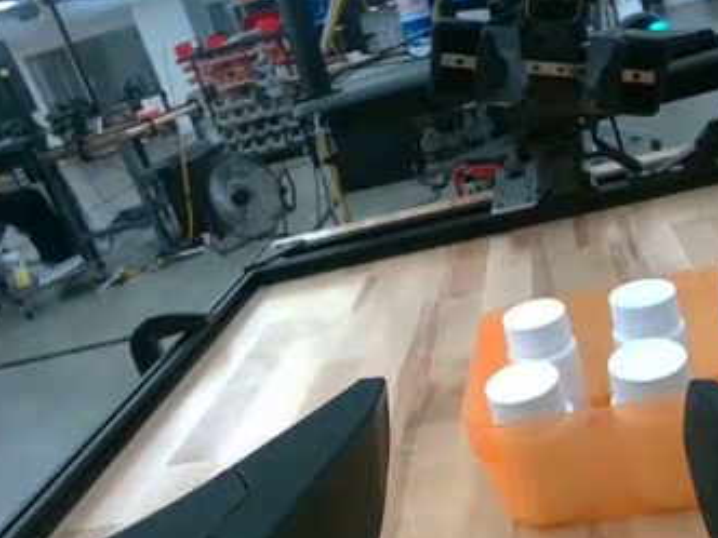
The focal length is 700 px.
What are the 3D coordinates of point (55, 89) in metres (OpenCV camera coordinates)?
(-1.655, -0.996, 4.235)

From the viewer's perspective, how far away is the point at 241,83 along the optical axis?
395.3cm

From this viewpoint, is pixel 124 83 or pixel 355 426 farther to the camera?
pixel 124 83

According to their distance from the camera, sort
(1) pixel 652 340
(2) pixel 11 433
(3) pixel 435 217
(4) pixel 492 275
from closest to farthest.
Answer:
1. (1) pixel 652 340
2. (4) pixel 492 275
3. (3) pixel 435 217
4. (2) pixel 11 433

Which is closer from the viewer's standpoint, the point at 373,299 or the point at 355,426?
the point at 355,426

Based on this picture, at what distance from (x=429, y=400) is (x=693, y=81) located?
0.65 meters

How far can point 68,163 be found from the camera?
12.723ft

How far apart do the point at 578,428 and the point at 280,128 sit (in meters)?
3.88

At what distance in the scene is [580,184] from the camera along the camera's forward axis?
68.7 centimetres

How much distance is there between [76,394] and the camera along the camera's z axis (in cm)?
273.2

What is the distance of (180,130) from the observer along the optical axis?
3833 mm

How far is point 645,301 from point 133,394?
16.51 inches

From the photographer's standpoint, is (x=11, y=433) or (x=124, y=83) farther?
(x=124, y=83)

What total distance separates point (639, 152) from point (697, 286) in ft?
1.34

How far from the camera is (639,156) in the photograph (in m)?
0.71

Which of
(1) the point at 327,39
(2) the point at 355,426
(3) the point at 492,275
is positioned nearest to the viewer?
(2) the point at 355,426

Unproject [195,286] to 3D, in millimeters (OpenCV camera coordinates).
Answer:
(-727, 82, 3381)

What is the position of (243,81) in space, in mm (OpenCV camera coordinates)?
(-598, -1011, 3948)

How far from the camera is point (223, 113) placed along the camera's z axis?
4.00 metres

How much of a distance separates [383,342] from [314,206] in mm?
3086

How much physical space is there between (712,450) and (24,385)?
3.21m

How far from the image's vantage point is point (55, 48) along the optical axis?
166.42 inches

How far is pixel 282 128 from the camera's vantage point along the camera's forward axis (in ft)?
13.30
